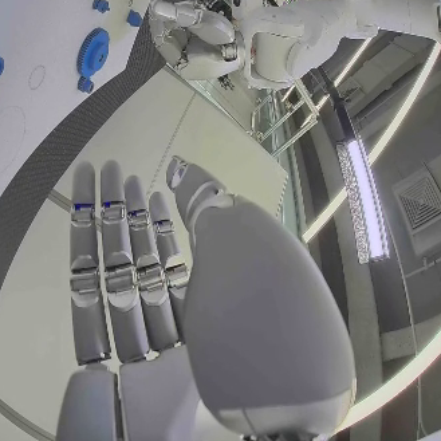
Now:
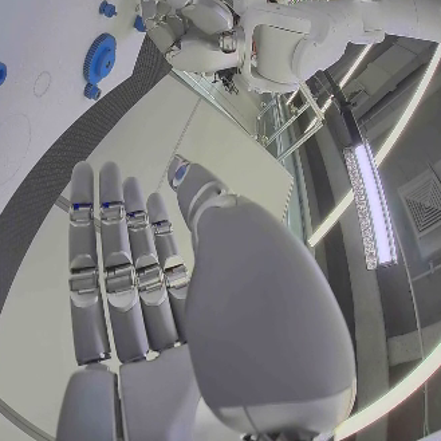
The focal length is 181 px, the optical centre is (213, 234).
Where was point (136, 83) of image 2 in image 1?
[129, 77]
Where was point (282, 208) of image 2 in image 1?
[276, 204]
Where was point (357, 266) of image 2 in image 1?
[350, 261]
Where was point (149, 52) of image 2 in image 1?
[142, 47]
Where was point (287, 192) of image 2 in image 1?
[282, 187]
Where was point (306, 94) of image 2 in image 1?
[301, 90]
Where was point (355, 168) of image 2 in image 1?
[349, 164]
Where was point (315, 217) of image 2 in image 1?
[310, 214]
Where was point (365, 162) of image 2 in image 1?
[358, 159]
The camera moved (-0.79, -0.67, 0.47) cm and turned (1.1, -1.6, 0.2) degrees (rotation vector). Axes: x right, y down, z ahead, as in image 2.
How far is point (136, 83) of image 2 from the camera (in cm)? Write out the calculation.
In image 1: (129, 77)
Lens distortion: too large to triangulate
Estimated depth ≈ 39.8 cm
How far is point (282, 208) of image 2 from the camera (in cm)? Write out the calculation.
In image 1: (276, 204)
Lens distortion: too large to triangulate
Estimated depth ≈ 148.6 cm
